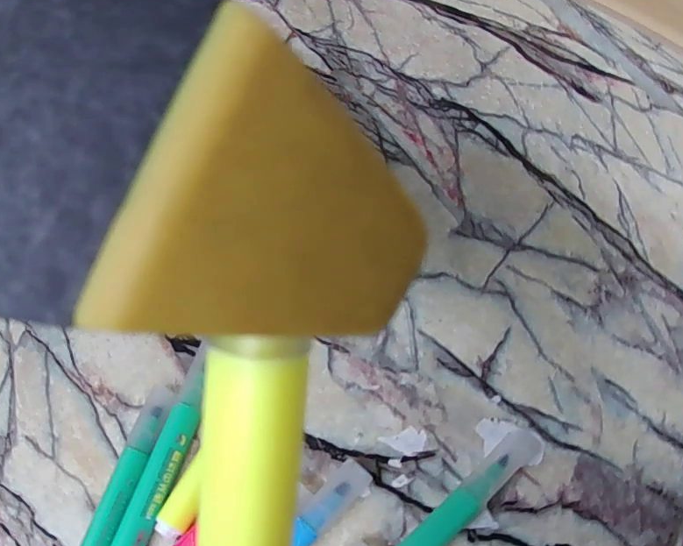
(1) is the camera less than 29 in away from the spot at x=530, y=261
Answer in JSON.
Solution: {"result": true}
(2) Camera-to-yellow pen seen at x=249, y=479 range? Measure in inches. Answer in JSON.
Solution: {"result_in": 3}
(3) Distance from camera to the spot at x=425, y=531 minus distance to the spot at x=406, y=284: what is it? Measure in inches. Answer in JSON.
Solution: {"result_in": 6}
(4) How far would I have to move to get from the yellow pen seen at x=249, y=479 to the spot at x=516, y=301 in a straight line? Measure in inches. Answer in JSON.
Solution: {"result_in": 10}
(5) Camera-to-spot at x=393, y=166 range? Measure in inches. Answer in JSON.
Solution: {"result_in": 14}
